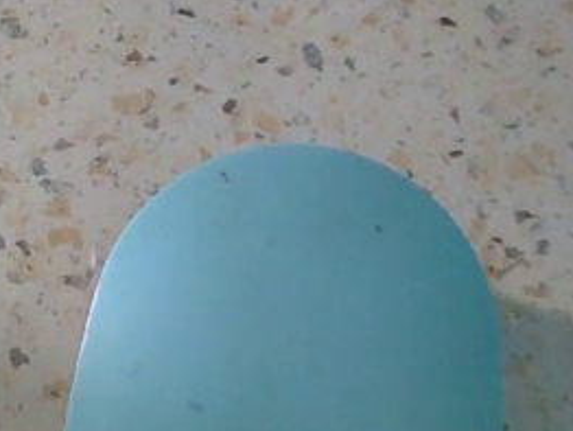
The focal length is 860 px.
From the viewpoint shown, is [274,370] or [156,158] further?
[156,158]

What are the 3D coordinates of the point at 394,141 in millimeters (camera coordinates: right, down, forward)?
(15, -10, 117)

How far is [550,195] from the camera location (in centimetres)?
11.5

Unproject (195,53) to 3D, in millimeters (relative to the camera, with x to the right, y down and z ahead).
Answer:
(-13, -23, 121)

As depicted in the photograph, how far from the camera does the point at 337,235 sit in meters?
0.081

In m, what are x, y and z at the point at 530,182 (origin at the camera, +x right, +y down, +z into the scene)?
(0.033, -0.004, 0.115)

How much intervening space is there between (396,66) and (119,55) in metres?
0.039

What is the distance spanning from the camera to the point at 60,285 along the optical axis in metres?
0.109

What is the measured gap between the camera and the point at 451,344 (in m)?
0.078

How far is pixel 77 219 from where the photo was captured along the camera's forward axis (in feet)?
0.369

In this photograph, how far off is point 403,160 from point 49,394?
0.055 m

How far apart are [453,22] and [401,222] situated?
52 mm

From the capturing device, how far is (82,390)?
76 millimetres

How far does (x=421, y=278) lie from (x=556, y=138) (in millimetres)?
47

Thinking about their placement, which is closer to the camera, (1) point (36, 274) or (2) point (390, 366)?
(2) point (390, 366)

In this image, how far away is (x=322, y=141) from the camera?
0.117 m

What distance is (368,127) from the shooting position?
11.8 centimetres

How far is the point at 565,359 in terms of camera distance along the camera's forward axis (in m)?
0.107

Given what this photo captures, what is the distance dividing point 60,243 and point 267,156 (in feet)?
0.130
